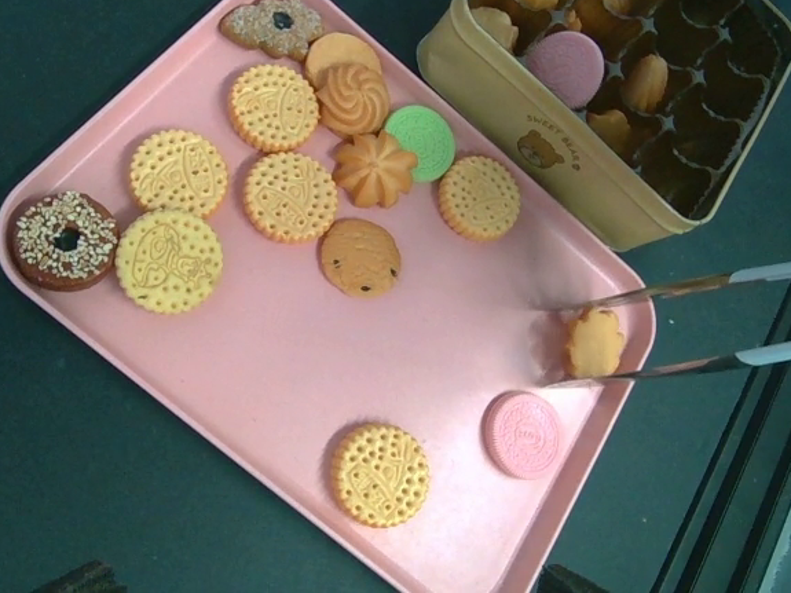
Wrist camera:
Prompt: Would a gripper starting at the left edge of the image have more or less risk of hitting the orange cookie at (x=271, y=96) than one at the right edge?
(A) more
(B) less
Response: (A) more

Prompt: In photo terms, if a rope tied to the orange cookie is pulled leftwards, does the orange cookie move toward the centre or away from the centre?
(A) away from the centre
(B) toward the centre
Response: (A) away from the centre

